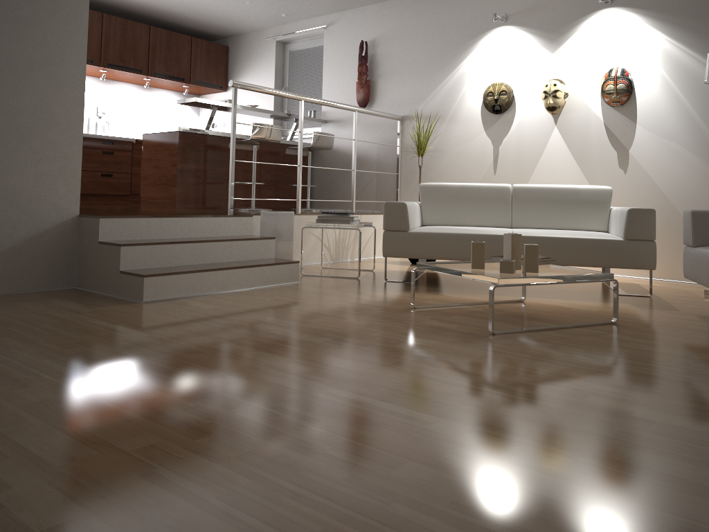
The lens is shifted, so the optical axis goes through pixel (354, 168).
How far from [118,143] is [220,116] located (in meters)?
1.69

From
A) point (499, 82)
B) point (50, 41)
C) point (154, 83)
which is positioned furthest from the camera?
point (154, 83)

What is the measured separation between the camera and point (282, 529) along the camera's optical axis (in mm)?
1079

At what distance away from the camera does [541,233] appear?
13.4 feet

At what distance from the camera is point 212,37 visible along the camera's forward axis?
847cm

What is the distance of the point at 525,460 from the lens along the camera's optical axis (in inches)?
54.8

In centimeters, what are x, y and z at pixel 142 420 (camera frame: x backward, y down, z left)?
(-158, 66, 55)

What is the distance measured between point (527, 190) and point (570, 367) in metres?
2.61

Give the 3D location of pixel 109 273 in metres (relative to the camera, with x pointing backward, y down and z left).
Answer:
(-3.52, 0.61, 1.42)

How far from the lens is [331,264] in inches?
214

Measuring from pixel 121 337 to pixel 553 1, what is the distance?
184 inches

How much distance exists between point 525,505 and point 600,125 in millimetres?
4529

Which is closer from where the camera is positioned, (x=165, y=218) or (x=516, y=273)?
(x=516, y=273)

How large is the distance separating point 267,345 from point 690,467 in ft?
4.99

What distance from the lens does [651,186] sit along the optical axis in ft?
16.2

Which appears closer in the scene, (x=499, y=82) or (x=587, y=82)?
(x=587, y=82)

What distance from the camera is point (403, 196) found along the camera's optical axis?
6476 millimetres

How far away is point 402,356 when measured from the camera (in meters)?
2.30

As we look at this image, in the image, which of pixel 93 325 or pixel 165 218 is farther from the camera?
pixel 165 218

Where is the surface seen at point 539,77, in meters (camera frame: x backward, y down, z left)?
(-5.59, -0.84, -1.71)

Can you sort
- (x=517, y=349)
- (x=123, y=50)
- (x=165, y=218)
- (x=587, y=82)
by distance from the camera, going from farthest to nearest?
1. (x=123, y=50)
2. (x=587, y=82)
3. (x=165, y=218)
4. (x=517, y=349)

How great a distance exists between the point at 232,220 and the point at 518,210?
2152 mm

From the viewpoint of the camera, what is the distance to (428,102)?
20.8ft
